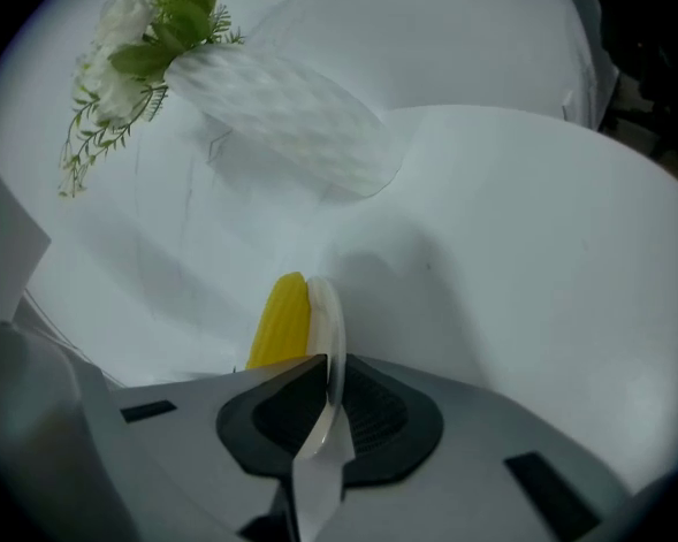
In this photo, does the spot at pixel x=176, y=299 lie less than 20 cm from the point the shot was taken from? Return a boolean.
false

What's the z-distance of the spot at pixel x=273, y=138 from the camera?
11 cm

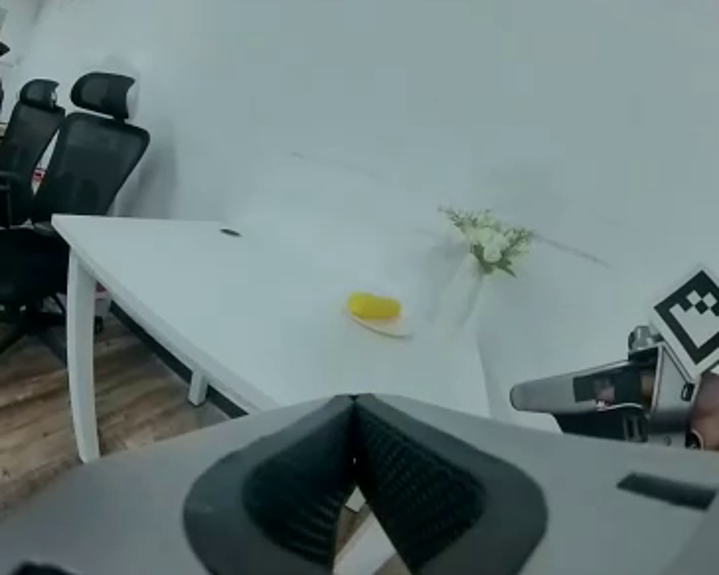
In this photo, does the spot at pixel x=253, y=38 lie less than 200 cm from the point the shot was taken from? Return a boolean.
true

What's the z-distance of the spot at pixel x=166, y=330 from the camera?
37 cm

